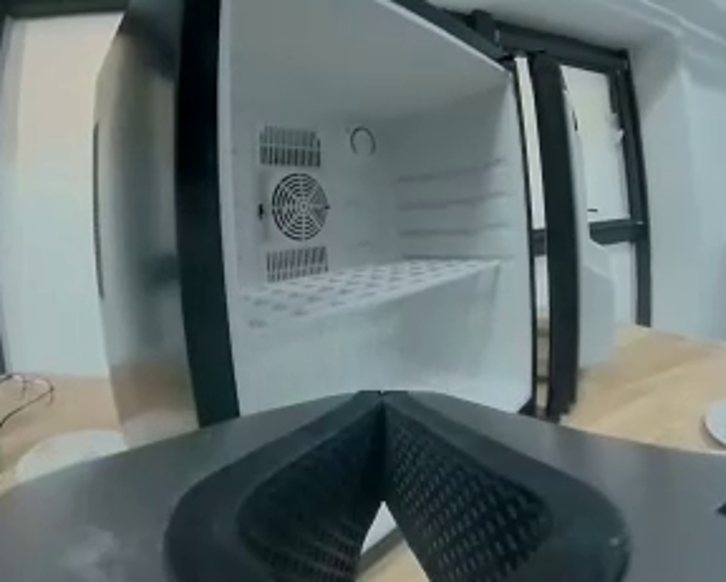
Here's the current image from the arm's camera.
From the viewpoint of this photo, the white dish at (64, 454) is 421 mm away.
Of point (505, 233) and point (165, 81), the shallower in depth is point (165, 81).
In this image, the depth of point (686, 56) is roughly 1208 mm.
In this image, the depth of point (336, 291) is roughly 352 mm.
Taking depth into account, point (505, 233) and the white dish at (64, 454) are 633 mm apart.
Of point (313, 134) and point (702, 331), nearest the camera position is point (313, 134).
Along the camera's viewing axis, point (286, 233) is 432 mm out.
